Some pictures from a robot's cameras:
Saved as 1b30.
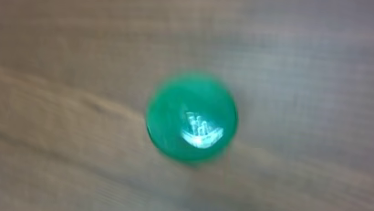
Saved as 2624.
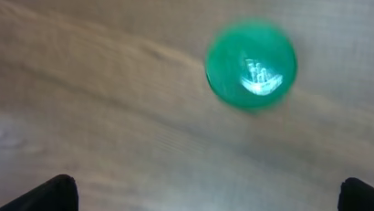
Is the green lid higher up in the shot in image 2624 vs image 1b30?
yes
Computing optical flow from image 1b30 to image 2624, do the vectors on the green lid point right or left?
right
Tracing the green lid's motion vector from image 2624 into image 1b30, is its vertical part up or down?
down
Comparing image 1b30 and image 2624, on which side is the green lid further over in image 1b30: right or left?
left
